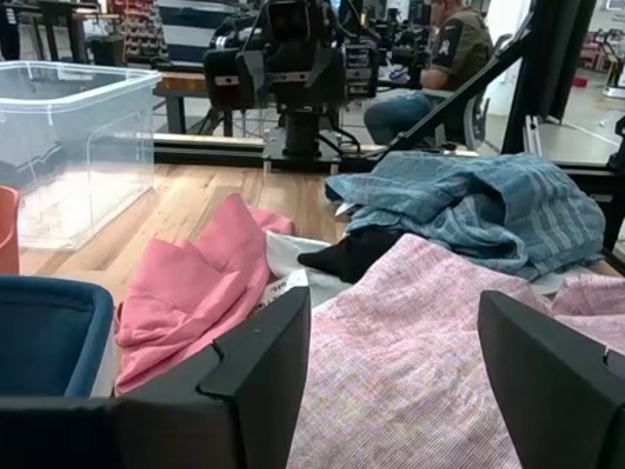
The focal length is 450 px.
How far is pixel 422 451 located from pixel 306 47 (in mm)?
407

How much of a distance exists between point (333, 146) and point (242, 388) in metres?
0.654

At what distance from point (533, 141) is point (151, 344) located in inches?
24.26

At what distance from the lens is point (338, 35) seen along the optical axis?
479 mm

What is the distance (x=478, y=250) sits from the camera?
1.382 feet

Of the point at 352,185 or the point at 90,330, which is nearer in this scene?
the point at 90,330

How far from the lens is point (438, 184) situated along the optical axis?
1.498 ft

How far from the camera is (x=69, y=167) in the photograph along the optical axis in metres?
0.467

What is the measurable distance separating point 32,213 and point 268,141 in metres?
0.355

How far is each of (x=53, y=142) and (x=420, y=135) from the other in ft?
1.746

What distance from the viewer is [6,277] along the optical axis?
0.198 m

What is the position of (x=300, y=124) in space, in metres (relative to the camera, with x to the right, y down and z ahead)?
(-0.017, -0.169, 0.694)

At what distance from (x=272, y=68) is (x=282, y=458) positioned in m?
0.458

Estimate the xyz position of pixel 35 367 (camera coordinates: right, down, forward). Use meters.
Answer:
(-0.116, 0.056, 0.199)

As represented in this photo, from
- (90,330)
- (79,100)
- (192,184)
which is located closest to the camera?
(90,330)

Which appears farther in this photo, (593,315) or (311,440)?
(593,315)

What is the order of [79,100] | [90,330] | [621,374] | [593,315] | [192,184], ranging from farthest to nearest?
[192,184], [79,100], [593,315], [90,330], [621,374]

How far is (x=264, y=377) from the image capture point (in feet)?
0.227

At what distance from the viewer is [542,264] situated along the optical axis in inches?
16.39

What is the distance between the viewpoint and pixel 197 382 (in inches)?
2.56

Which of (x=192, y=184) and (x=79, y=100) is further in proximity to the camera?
(x=192, y=184)

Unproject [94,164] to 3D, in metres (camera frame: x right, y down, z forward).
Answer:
(-0.234, -0.075, 0.509)

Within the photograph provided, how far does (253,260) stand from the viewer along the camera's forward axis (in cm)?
41.0
